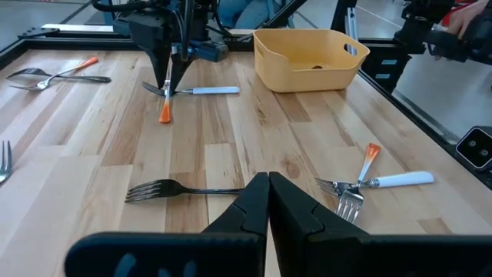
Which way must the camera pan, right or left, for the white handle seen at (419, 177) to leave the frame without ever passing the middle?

left

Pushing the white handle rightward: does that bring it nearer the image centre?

no

